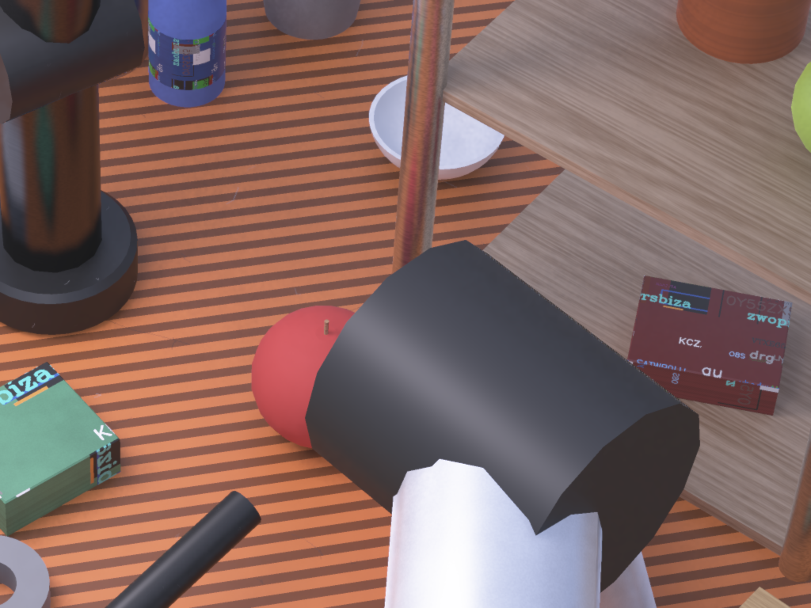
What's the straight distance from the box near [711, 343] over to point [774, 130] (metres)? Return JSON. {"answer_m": 0.2}
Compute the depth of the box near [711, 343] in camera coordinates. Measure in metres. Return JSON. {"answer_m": 1.8}
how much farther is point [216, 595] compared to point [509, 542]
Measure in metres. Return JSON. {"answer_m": 0.6}
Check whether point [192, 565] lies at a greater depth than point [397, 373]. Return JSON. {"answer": true}
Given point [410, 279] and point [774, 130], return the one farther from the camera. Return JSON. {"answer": "point [774, 130]"}
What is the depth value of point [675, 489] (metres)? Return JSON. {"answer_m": 1.2}
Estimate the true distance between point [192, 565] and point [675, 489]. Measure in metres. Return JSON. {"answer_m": 0.4}
